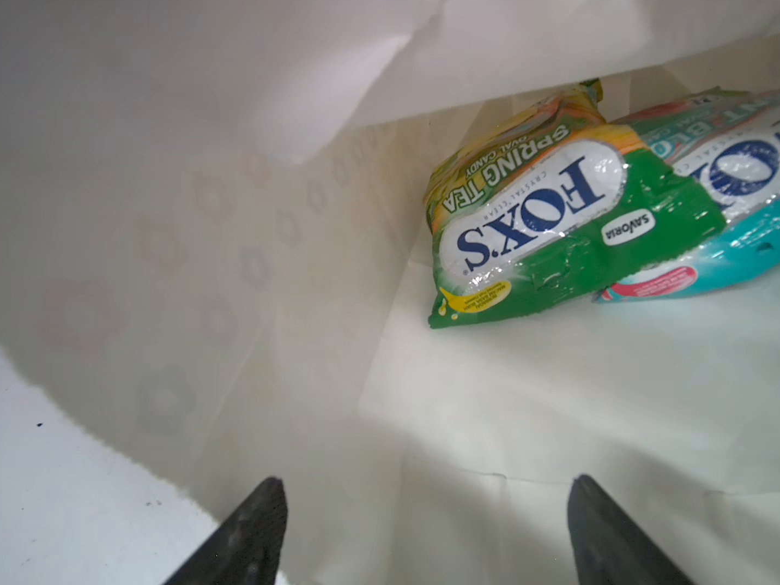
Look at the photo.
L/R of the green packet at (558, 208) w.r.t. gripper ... right
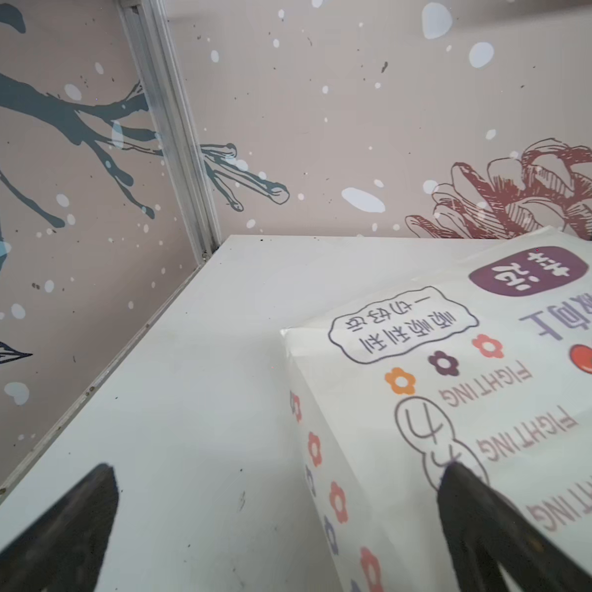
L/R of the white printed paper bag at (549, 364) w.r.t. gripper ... right
